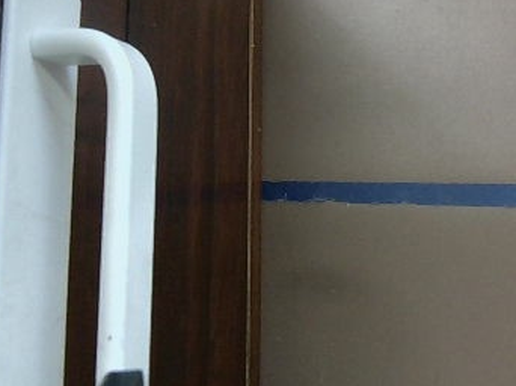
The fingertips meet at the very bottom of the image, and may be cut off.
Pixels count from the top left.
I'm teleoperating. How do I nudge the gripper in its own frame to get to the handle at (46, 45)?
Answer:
7.9cm to the left; 7.7cm up; 3.1cm forward
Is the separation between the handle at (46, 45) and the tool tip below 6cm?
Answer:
nope
